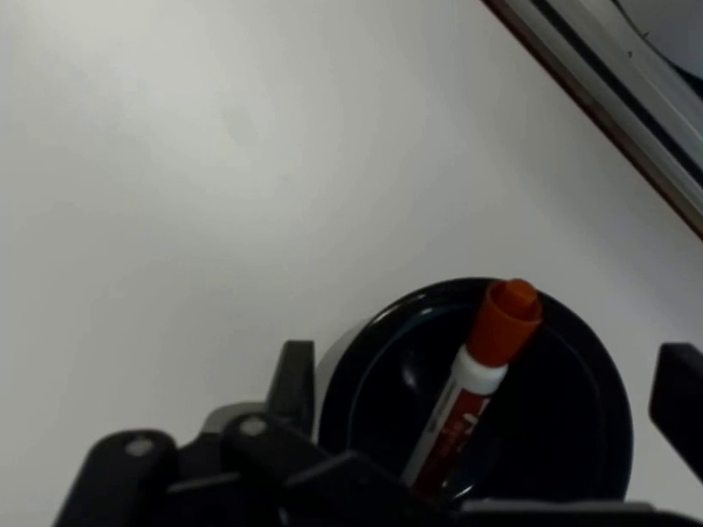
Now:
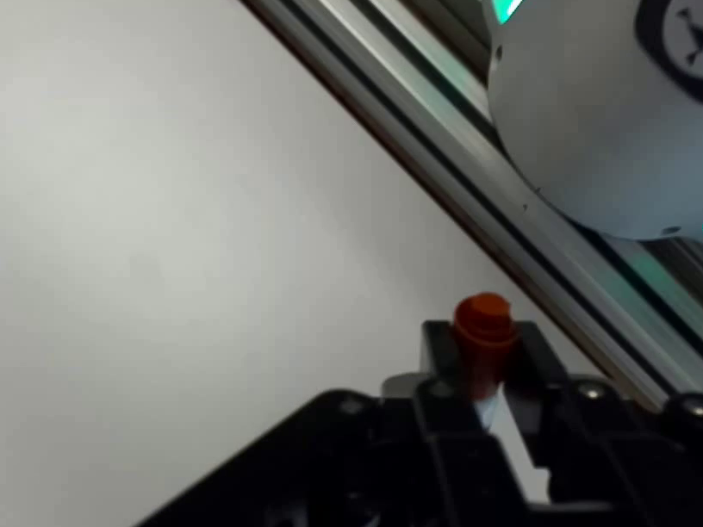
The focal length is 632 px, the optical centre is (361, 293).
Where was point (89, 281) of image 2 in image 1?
[184, 139]
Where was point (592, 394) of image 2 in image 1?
on the gripper
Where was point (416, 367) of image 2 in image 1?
[505, 226]
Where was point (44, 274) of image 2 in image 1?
[141, 132]
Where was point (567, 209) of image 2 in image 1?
[676, 57]
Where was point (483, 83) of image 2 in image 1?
out of view
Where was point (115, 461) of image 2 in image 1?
[222, 312]
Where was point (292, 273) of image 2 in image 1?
[382, 130]
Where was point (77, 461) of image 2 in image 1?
[188, 311]
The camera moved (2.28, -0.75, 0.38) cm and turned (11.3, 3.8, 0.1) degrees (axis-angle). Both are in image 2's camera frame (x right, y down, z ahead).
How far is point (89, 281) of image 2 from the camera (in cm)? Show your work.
Same point in image 1: (184, 139)
Lens distortion: small
With the camera's turn undone = (184, 139) rotated by (-11.3, -3.8, -0.1) degrees = (143, 265)
Parallax in x = 143 - 89 = 54 px
Pixels from centre = 143 - 361 = -218 px
Depth = (focal length * move right - pixels from centre * move ahead) / parallax = (632 * 2.28 - (-218) * 0.38) / 54 = (1440.96 - (-82.84)) / 54 = 1523.8 / 54 = 28.2 cm
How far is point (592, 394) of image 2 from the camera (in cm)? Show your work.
Same point in image 1: it moves with the camera, so can't triangulate
Estimated depth: about 12.6 cm
